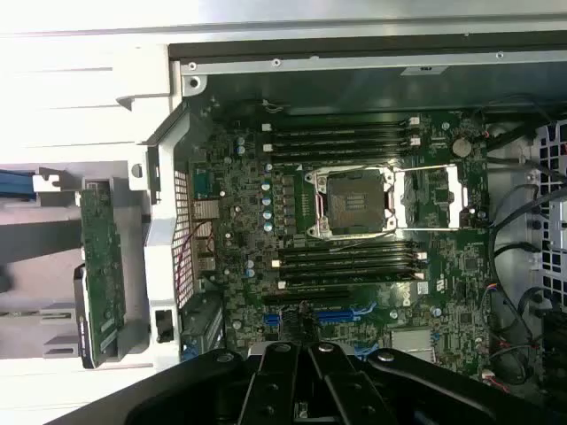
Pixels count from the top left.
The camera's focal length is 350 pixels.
**Question:** Guess how far the surface at (259, 252) is from the lens.
**Answer:** around 14.2 in

**Question:** In terms of distance from the camera, by what margin does the surface at (491, 165) exceed the surface at (444, 37)?
**Answer:** around 6.7 in

**Question:** From this vantage point, how far off is the surface at (314, 41)?
**Answer:** around 8.2 in

**Question:** Find the depth of the surface at (286, 231).
**Answer:** around 14.1 in

